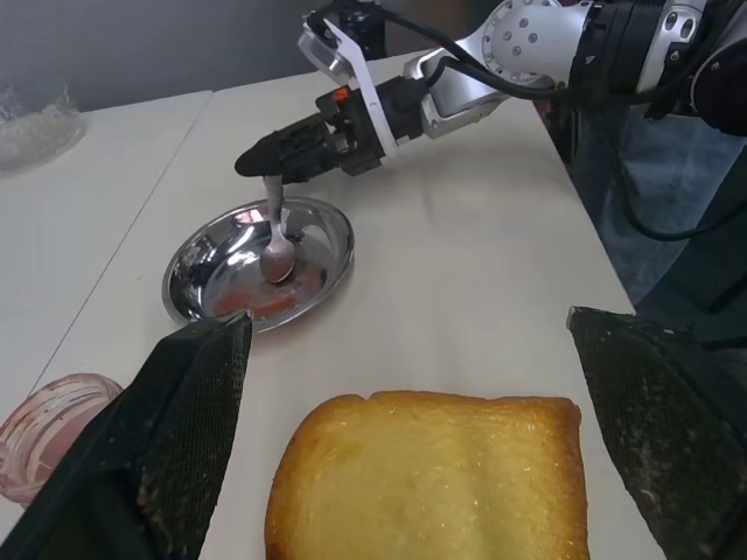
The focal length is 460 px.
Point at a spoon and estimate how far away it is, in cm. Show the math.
Position in the image: (274, 240)
Endpoints: (277, 175), (277, 282)
Apparent size = 282 - 175 = 107 px
Physical size ≈ 8.2 cm
Distance from the camera = focal length * physical size / apparent size = 460 * 8.2 / 107 = 35.3 cm
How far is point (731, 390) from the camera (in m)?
0.063
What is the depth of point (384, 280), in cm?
31.7
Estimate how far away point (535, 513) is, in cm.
18.5
